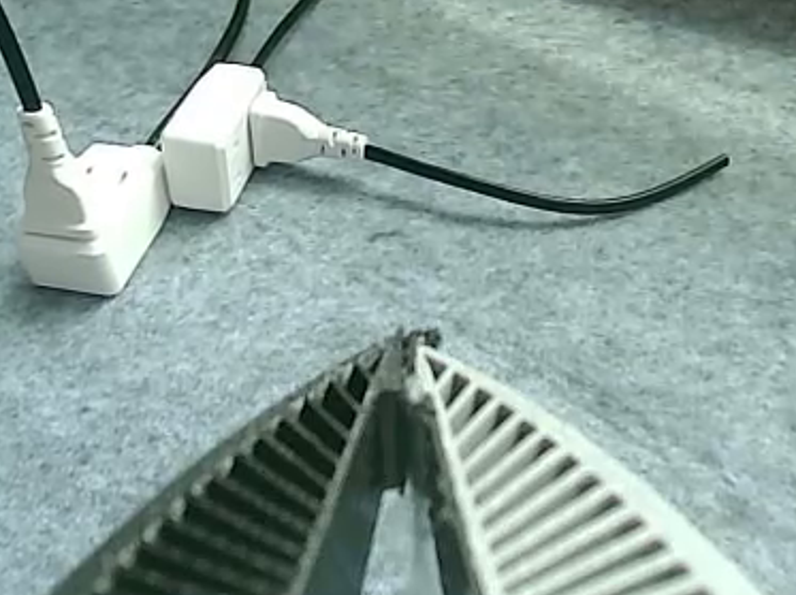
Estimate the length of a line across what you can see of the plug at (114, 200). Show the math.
Physical size: about 4.4 cm
Edges: (24, 200), (167, 200)
Size in pixels = 167 - 24 = 143 px
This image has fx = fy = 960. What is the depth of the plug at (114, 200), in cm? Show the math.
Depth = focal length * physical size / size in pixels = 960 * 4.4 / 143 = 29.5 cm
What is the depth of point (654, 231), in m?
0.294
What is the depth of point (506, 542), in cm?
9.5
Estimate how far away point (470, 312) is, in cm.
27.1
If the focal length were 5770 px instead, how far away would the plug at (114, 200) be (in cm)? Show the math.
Depth = focal length * physical size / size in pixels = 5770 * 4.4 / 143 = 177.5 cm
